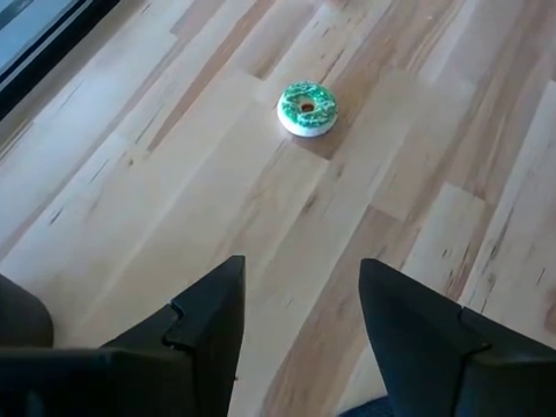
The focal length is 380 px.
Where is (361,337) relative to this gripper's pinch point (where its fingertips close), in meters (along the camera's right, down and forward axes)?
(0.050, 0.071, 0.155)

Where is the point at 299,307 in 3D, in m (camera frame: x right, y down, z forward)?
(0.016, 0.072, 0.273)

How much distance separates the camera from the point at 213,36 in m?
0.37

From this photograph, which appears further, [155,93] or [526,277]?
[155,93]

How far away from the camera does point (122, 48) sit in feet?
1.20

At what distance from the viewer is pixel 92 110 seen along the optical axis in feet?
1.11

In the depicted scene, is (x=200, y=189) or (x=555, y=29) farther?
(x=555, y=29)

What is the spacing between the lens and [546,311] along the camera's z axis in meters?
0.27

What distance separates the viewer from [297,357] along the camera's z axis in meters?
0.26

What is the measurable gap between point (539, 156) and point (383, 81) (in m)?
0.15

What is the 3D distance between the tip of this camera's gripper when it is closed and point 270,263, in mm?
178

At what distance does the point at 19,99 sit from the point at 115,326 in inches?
9.19

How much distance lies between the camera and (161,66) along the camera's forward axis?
0.36 meters

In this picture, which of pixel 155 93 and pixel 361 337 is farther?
pixel 155 93

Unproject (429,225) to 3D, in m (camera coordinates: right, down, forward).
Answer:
(0.119, 0.013, 0.295)

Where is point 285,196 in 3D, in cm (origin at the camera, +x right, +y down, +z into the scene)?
(0.6, -1.0, 30.6)

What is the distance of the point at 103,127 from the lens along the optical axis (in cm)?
33.2

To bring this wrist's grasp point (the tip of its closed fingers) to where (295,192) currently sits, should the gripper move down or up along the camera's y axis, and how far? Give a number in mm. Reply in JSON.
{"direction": "up", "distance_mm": 33}

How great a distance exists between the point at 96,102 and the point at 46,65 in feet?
0.21

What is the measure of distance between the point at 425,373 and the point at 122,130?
325 mm

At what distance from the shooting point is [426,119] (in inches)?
13.05

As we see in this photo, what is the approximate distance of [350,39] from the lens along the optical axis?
367 mm

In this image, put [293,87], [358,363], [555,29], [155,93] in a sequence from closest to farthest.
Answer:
[358,363]
[293,87]
[155,93]
[555,29]

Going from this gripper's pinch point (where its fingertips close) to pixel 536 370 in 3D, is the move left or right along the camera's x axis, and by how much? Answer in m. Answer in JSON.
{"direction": "right", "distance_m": 0.023}

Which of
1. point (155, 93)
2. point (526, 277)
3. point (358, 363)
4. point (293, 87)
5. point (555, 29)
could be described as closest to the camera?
point (358, 363)

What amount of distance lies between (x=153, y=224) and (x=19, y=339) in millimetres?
117

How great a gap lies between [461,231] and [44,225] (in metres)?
0.33
